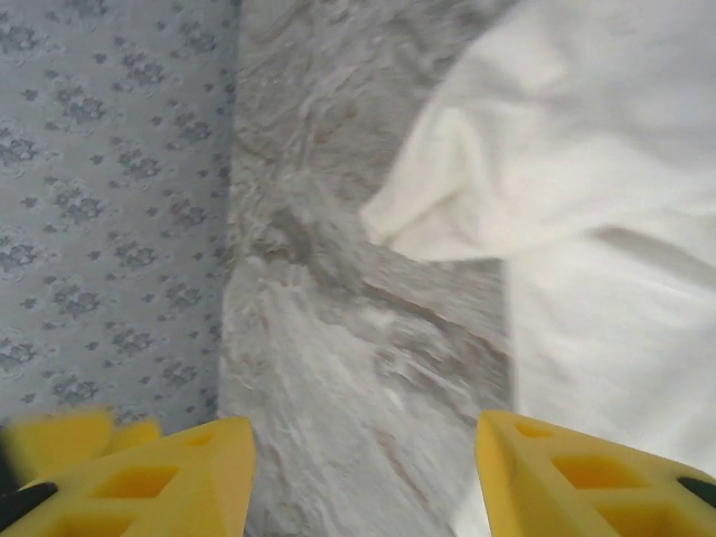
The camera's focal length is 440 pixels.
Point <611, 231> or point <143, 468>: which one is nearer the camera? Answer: Point <143, 468> is the nearer one.
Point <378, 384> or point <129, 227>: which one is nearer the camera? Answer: Point <378, 384> is the nearer one.
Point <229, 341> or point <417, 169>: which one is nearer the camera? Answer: Point <417, 169> is the nearer one.
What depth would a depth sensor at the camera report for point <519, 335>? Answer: It's roughly 25.8 cm from the lens.
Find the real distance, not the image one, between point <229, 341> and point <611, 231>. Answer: My estimate is 46.8 cm.
